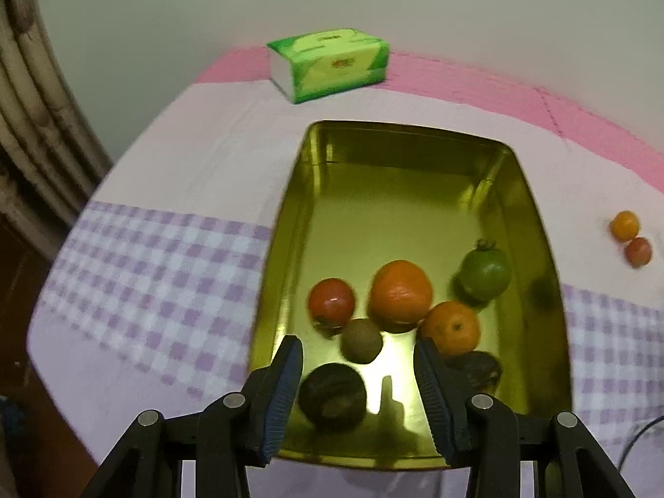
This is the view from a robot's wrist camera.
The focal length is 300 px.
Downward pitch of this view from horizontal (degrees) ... 58 deg
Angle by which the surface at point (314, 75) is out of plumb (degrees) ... 0 deg
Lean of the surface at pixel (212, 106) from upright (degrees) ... 90 deg
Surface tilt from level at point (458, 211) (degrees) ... 1 deg
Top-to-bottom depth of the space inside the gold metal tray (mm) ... 43mm
